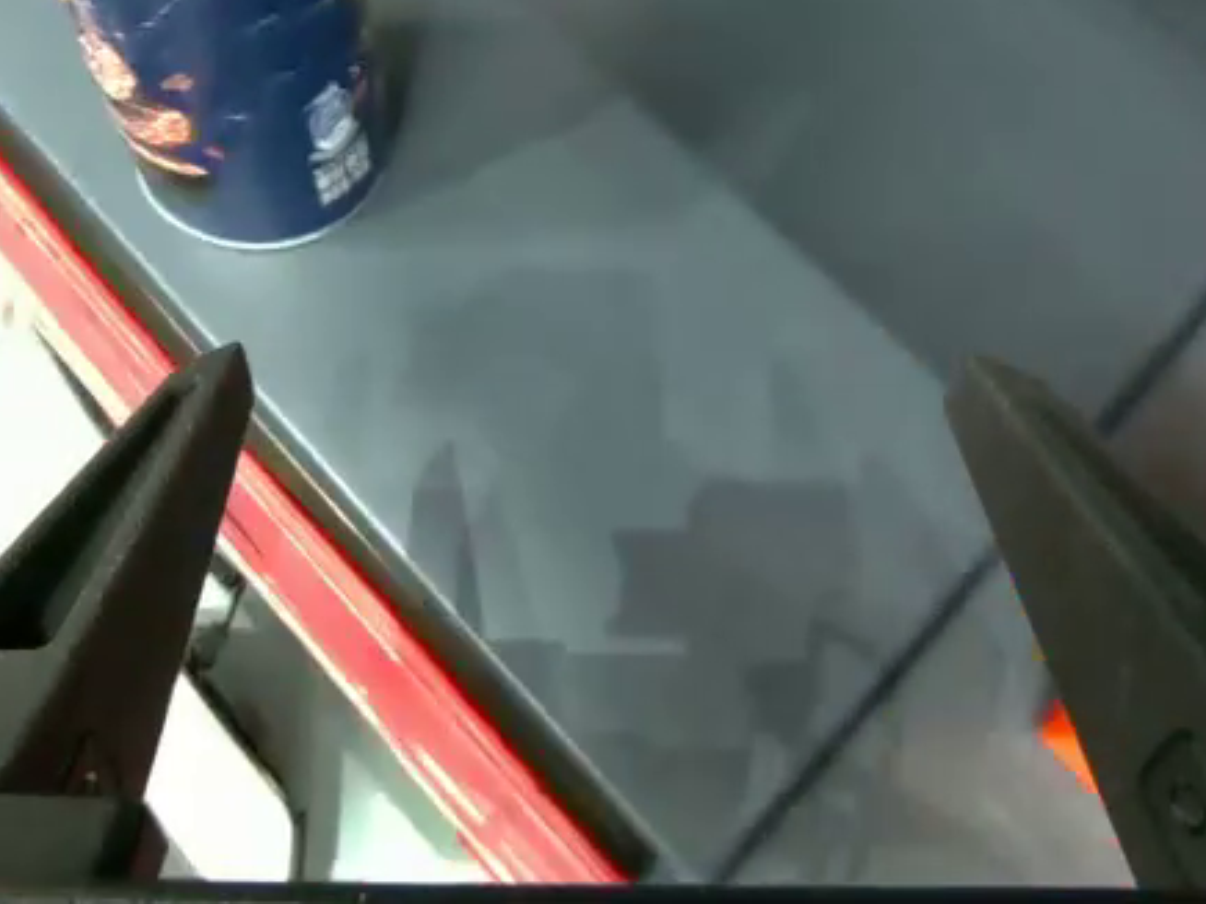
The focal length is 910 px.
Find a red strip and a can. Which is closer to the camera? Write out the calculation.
Red strip: at (76, 269), depth ≈ 23.2 cm
Can: at (214, 48), depth ≈ 17.4 cm
Depths: 17.4 < 23.2
Closer: can
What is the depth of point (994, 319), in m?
0.256
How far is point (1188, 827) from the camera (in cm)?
7.6
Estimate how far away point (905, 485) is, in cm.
23.5
